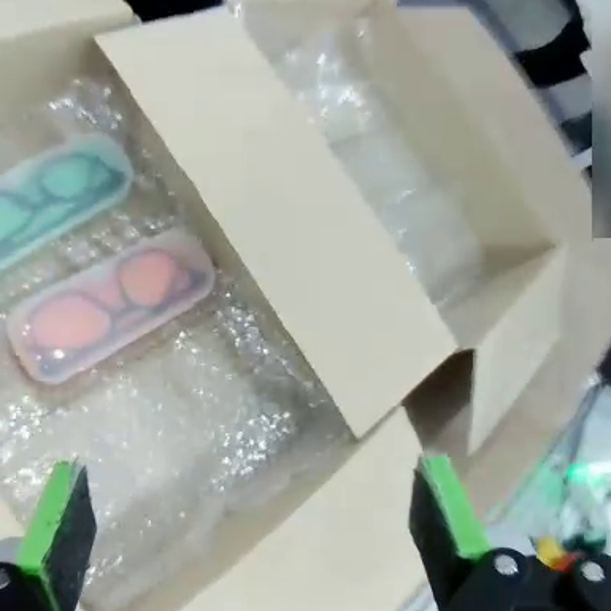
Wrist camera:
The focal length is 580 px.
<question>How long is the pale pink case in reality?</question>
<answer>16.5 cm</answer>
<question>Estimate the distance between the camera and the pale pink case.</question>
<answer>42.3 cm</answer>
